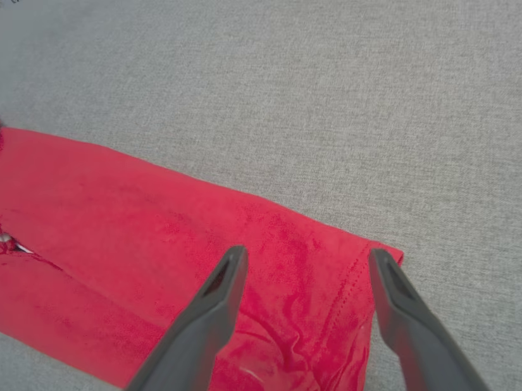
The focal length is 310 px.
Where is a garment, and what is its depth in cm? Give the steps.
Position in the image: (81, 229)
Endpoints: (104, 379), (182, 175)
Apparent span = sqrt((182 - 104)^2 + (379 - 175)^2) = 218 px
Actual span: about 13.9 cm
Distance from the camera = focal length * actual span / apparent span = 310 * 13.9 / 218 = 19.8 cm
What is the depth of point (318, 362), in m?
0.156
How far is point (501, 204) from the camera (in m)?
0.163
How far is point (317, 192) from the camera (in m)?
0.191
